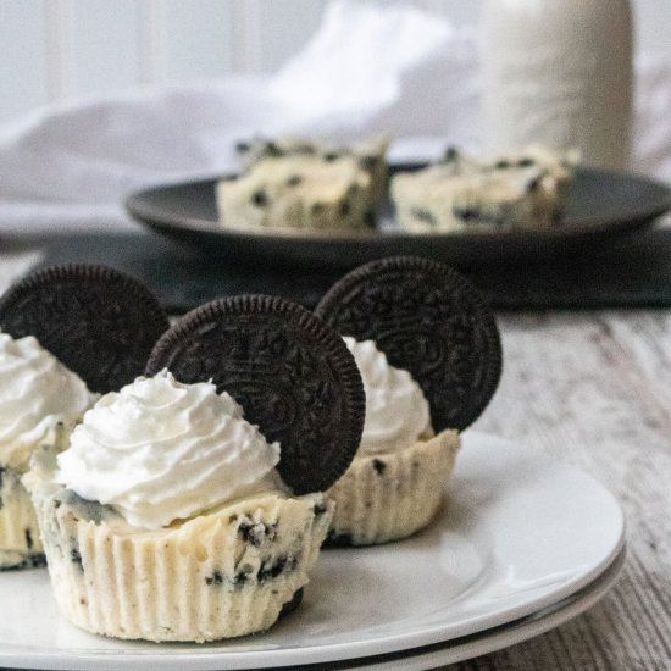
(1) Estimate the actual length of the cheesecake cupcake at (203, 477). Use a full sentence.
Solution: The length of the cheesecake cupcake at (203, 477) is about 3.1 in.
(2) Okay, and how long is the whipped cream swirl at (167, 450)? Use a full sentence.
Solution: The true length of the whipped cream swirl at (167, 450), not its pixel size, is 1.7 in.
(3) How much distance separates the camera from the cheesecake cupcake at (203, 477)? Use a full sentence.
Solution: The photo places the cheesecake cupcake at (203, 477) at a depth of 18.5 in.
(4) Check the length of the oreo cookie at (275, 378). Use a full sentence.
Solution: The longest side of the oreo cookie at (275, 378) is approximately 1.7 in.
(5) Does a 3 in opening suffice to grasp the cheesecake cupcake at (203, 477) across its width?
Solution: yes
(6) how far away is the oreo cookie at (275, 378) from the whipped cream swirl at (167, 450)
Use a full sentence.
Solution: The distance separating the whipped cream swirl at (167, 450) and the oreo cookie at (275, 378) is roughly 1.1 in.
